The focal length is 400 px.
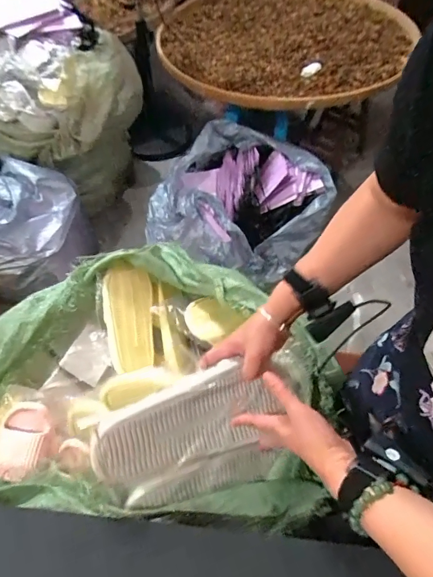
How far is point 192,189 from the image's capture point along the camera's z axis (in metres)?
1.59

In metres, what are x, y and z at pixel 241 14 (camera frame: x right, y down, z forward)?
(0.135, -1.459, 2.121)

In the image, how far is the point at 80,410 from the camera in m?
0.58

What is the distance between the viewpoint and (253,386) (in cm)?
54.7

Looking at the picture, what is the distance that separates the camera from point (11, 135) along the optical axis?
4.707ft

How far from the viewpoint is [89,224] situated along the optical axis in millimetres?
1611

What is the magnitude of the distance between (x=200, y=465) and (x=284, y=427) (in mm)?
159

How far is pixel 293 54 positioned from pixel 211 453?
1811mm

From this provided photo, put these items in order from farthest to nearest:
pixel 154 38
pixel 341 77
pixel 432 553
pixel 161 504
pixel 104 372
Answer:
pixel 154 38 > pixel 341 77 > pixel 104 372 > pixel 161 504 > pixel 432 553

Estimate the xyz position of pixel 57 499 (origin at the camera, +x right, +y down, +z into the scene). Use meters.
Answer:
(-0.223, 0.297, 0.560)

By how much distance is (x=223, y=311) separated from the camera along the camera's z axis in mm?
791

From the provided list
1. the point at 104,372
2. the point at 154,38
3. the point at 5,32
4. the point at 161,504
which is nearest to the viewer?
the point at 161,504

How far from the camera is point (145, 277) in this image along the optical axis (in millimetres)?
832

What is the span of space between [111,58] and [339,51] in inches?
39.61

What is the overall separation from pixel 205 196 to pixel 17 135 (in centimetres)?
70.5

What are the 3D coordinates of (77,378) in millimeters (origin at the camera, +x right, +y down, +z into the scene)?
(-265, 171, 762)

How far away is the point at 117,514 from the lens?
0.53m

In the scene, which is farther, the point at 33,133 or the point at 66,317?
the point at 33,133

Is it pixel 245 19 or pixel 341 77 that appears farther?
pixel 245 19

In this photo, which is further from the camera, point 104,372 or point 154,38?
point 154,38

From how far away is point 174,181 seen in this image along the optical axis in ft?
5.11

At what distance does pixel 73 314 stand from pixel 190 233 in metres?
0.73

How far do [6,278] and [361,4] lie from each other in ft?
7.12
